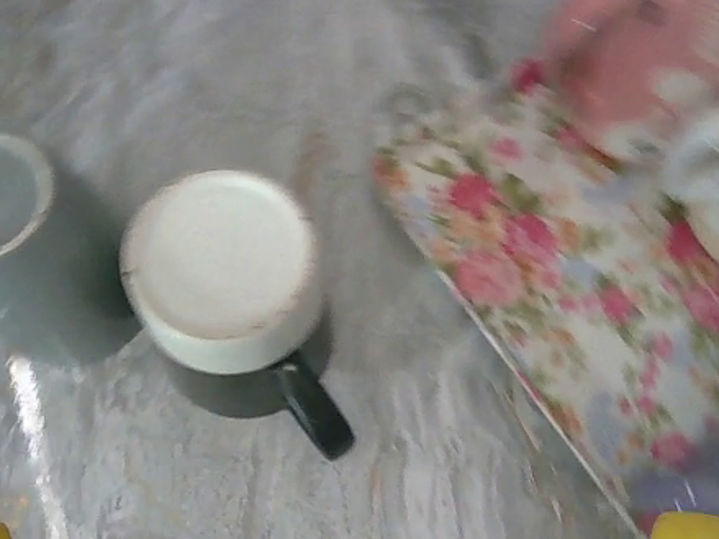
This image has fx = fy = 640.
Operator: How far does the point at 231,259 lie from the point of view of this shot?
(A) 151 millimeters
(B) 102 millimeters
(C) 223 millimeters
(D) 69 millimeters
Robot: (C) 223 millimeters
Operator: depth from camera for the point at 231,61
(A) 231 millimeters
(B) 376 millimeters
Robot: (B) 376 millimeters
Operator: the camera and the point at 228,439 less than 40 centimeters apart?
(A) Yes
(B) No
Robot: (A) Yes
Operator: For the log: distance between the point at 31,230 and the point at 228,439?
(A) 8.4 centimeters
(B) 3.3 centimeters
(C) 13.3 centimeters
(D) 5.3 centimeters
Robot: (C) 13.3 centimeters
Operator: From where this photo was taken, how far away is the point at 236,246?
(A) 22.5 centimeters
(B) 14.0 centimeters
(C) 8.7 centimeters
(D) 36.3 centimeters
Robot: (A) 22.5 centimeters
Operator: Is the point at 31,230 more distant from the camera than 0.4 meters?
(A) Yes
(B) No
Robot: (B) No
